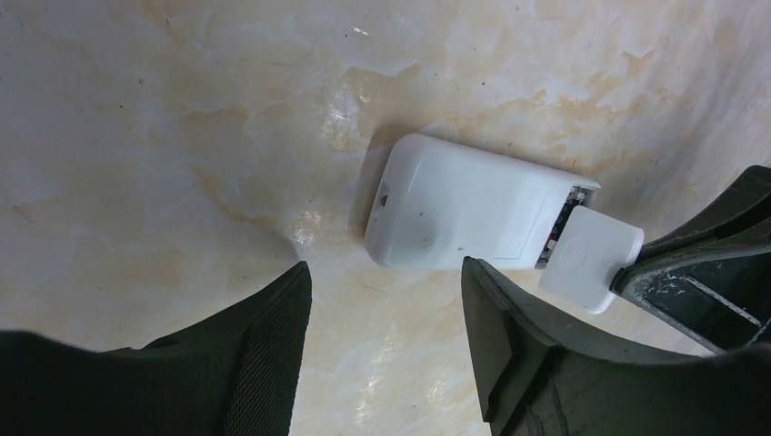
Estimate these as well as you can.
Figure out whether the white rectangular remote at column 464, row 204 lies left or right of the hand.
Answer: Relative to my fingers, the white rectangular remote at column 464, row 204 is on my right.
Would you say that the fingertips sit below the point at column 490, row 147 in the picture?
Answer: Yes.
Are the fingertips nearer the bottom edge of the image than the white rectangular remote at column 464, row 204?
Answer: Yes.
